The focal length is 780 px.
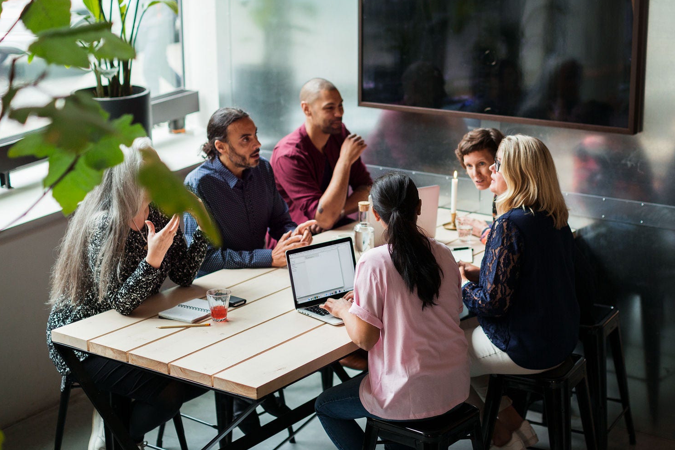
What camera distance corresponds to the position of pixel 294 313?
2527 mm

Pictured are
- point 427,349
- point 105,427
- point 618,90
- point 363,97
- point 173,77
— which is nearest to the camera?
point 427,349

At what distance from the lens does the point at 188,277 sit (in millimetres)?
2769

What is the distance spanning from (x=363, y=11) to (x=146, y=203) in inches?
71.6

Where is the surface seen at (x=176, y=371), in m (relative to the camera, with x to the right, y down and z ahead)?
(-0.44, 0.40, 2.15)

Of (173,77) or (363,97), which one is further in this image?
(173,77)

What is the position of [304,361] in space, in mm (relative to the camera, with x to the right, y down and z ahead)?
(-92, 377, 2164)

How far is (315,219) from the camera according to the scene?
3.50 m

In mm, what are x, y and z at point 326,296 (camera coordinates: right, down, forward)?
(-36, 240, 2608)

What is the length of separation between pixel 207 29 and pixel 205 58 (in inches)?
6.7

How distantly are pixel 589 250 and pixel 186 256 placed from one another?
5.84 feet

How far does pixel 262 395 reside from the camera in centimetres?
202

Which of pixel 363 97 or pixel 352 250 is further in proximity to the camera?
pixel 363 97

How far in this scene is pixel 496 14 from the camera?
345cm

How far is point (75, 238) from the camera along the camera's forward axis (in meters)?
2.56

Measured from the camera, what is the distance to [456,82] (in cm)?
364

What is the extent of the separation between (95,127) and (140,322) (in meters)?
2.07

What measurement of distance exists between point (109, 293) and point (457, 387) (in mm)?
1150

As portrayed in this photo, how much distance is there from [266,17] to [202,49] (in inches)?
20.8

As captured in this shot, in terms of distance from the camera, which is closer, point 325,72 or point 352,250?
point 352,250

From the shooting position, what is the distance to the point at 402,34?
12.3 ft

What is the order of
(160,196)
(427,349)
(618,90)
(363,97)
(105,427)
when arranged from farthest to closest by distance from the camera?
(363,97), (618,90), (105,427), (427,349), (160,196)

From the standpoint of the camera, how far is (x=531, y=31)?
3.37 m
